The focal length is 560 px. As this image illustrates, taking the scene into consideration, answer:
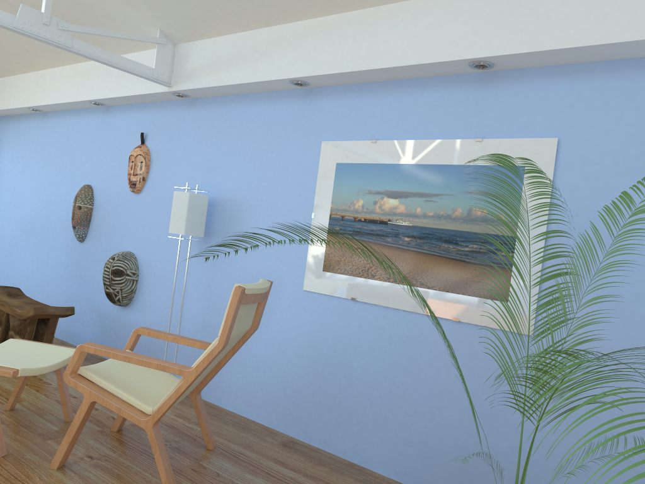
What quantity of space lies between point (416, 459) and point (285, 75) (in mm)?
2359

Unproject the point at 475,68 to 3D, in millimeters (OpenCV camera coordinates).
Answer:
(770, -875, 2817)

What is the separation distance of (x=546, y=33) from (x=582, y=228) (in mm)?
892

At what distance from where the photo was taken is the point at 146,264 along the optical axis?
4.53 m

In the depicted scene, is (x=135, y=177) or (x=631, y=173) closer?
(x=631, y=173)

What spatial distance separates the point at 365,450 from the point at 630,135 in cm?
210

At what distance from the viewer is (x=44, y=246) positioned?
560 centimetres

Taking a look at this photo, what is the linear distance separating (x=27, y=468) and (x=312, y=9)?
2.84 meters

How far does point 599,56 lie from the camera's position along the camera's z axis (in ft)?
8.16

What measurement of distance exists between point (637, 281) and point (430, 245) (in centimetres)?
98

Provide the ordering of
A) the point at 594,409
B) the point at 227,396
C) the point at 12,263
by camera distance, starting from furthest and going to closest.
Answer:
1. the point at 12,263
2. the point at 227,396
3. the point at 594,409

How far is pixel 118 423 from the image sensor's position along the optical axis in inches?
125

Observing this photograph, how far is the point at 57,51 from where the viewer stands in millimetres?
4993

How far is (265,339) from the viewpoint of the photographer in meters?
3.67

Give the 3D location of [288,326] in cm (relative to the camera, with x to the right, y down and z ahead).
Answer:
(-22, 54, 356)

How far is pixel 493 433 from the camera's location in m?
2.71

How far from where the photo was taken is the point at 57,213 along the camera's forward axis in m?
5.50

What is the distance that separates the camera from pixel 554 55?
254 cm

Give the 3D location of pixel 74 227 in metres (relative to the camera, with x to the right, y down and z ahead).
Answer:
(-2.28, -0.13, 5.13)

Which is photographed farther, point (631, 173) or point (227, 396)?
point (227, 396)

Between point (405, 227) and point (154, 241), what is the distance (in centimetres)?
230

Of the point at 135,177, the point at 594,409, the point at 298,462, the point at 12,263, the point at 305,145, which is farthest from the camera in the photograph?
the point at 12,263

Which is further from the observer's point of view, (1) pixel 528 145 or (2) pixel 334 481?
(2) pixel 334 481
